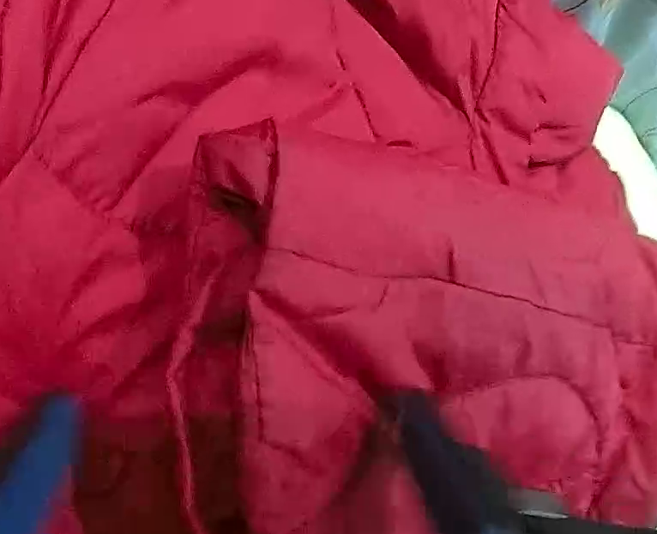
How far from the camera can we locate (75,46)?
0.10 m

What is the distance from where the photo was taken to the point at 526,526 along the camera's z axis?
0.226 ft

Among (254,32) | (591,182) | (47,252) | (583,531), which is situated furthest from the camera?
(591,182)

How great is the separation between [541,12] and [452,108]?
0.10 metres

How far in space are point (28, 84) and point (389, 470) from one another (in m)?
0.11

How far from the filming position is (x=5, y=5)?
0.279 ft

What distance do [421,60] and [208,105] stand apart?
0.350 feet

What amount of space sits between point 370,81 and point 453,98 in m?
0.05

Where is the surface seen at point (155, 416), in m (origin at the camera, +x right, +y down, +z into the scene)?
(-0.034, 0.031, 0.100)

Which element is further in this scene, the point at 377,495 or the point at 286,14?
the point at 286,14

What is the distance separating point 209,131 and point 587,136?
0.25 metres

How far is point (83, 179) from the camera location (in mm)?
97

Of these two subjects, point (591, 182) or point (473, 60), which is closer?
point (473, 60)

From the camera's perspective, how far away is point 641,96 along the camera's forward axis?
41.9 centimetres

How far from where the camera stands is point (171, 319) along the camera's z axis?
0.347ft

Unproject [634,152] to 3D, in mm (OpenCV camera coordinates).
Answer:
(316, -112, 464)

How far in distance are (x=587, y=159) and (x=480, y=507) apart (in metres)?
0.30

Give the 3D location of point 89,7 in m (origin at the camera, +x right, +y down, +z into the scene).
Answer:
(-0.051, -0.058, 0.098)

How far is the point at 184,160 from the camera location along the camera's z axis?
0.11 metres

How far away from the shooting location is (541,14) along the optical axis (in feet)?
0.80

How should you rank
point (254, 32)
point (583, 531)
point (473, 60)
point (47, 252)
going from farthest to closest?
1. point (473, 60)
2. point (254, 32)
3. point (47, 252)
4. point (583, 531)

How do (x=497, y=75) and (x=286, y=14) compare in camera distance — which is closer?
(x=286, y=14)

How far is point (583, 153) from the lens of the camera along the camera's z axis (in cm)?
31.4
